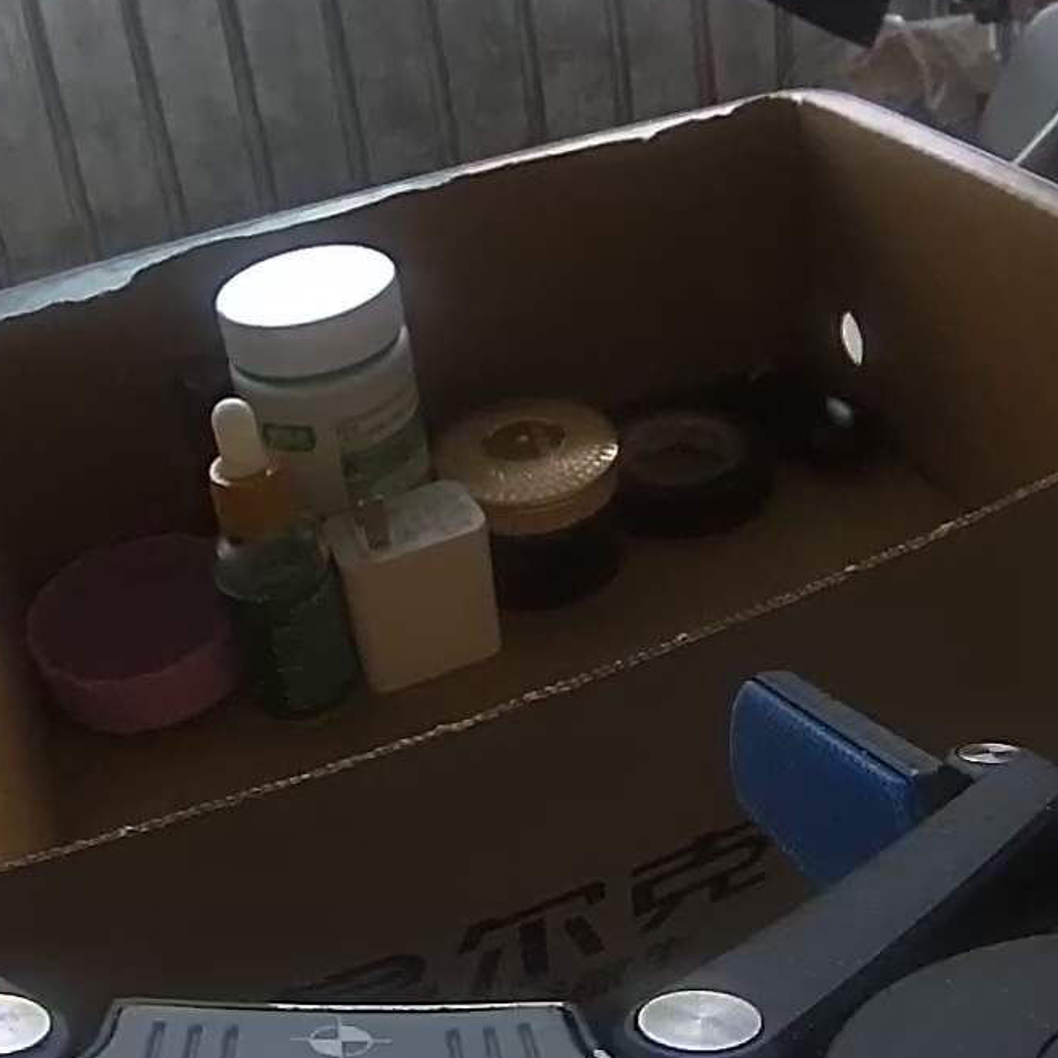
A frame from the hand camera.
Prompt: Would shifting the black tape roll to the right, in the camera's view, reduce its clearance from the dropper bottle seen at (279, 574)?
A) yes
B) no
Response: B

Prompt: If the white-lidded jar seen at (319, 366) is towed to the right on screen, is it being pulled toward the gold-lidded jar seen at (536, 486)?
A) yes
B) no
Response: A

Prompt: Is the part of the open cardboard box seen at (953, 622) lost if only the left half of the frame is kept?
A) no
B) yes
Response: B

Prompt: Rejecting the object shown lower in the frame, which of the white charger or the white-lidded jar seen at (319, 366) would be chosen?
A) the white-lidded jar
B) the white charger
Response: A

